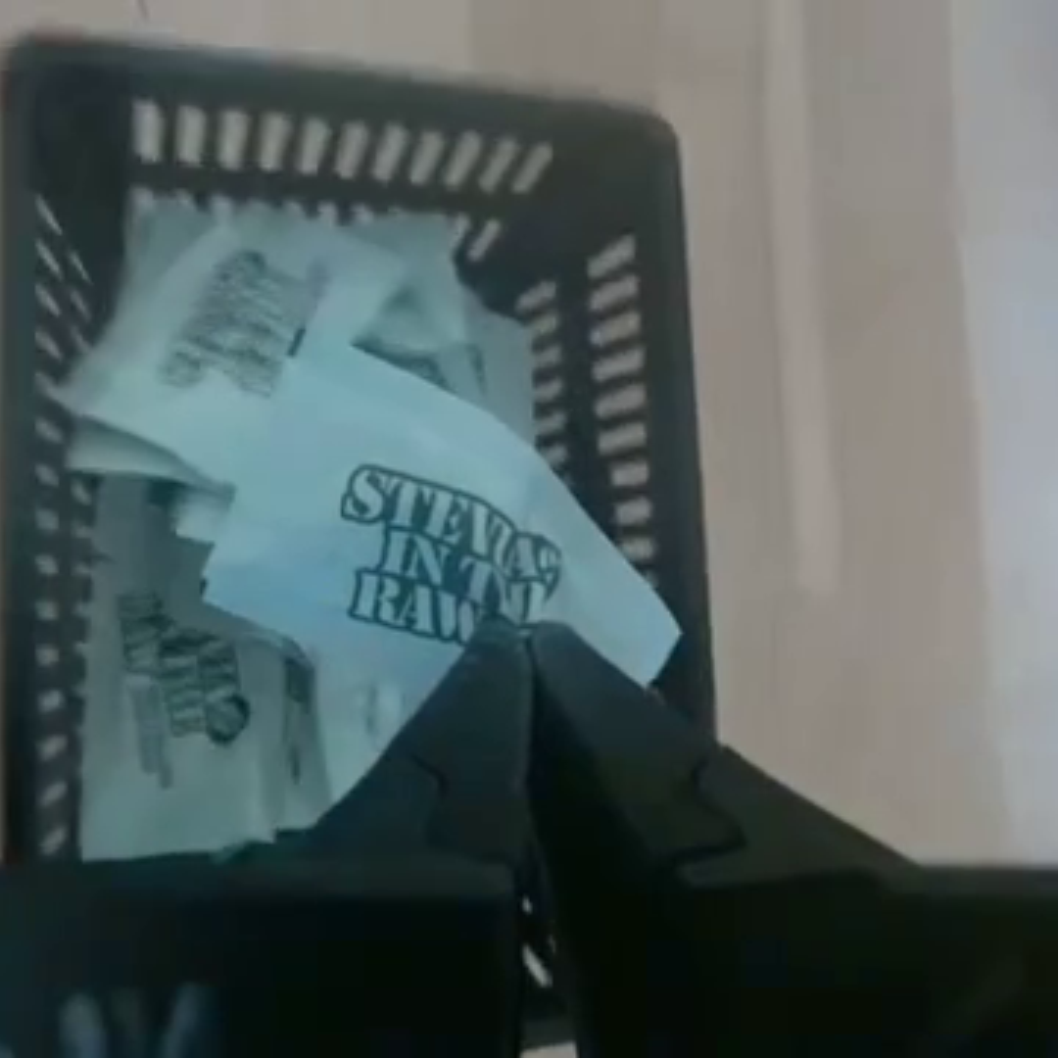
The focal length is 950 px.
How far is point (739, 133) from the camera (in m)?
0.238
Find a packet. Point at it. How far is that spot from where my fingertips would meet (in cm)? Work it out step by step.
Where the fingertips would meet: at (506, 690), depth ≈ 10.9 cm
Packet: at (407, 533), depth ≈ 15.3 cm
Forward = object depth − fingertip depth = 15.3 − 10.9 = 4.4 cm
Right of the fingertips ≈ -1.2 cm
Down from the fingertips ≈ -1.8 cm
Straight-line distance = √(forward² + right² + down²) = √(4.4² + (-1.2)² + (-1.8)²) = 4.9 cm
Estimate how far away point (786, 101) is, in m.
0.244
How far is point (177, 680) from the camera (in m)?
0.162
